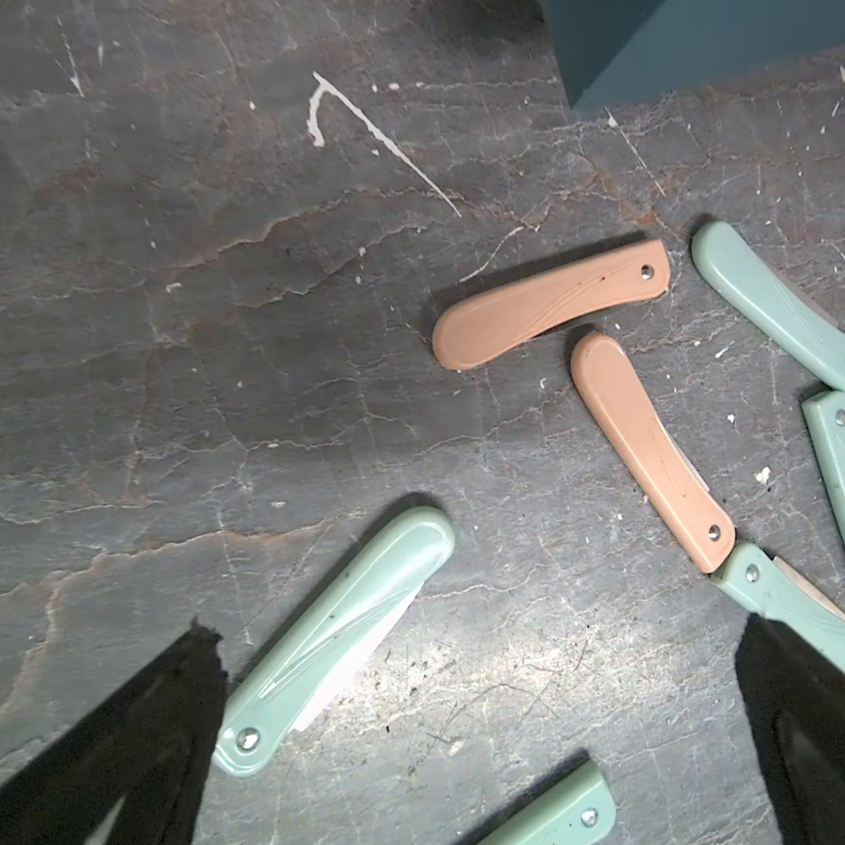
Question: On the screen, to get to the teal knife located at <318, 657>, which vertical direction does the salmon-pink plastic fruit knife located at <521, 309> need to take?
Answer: Down

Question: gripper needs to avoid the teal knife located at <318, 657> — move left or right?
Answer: Right

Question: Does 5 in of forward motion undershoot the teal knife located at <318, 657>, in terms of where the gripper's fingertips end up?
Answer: No

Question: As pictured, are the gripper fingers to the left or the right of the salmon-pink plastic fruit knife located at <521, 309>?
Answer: Left

